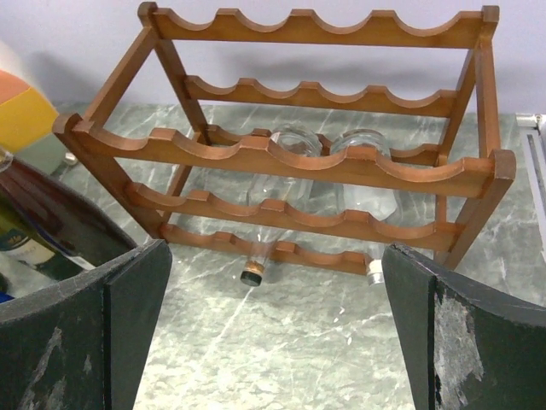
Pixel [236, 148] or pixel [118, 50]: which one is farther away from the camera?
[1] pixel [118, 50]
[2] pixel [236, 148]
1
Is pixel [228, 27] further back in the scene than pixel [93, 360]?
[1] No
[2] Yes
2
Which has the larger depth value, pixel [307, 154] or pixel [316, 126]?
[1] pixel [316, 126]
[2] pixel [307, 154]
1
